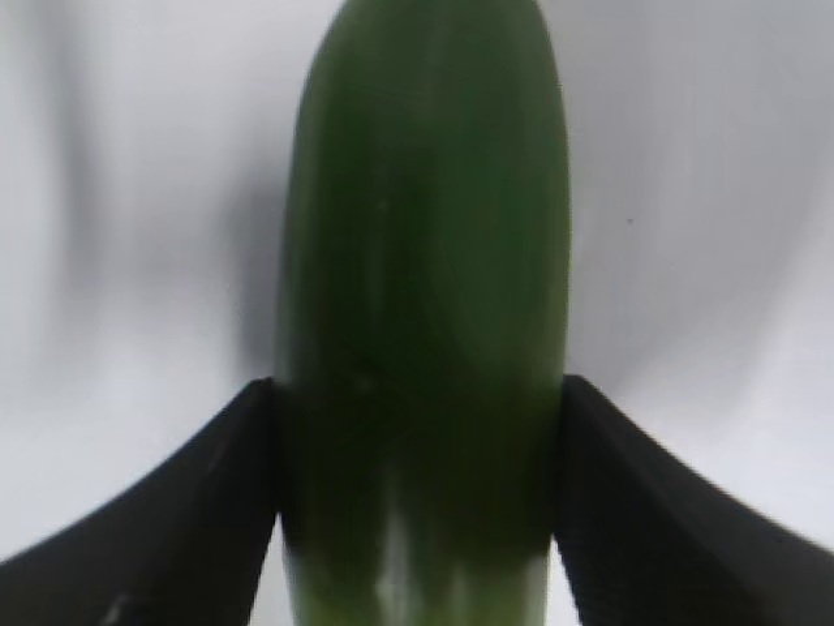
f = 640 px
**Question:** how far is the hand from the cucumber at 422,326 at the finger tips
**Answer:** 3.8 centimetres

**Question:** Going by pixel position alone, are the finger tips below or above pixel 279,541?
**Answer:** above

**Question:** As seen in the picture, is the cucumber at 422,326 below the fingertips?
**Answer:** no

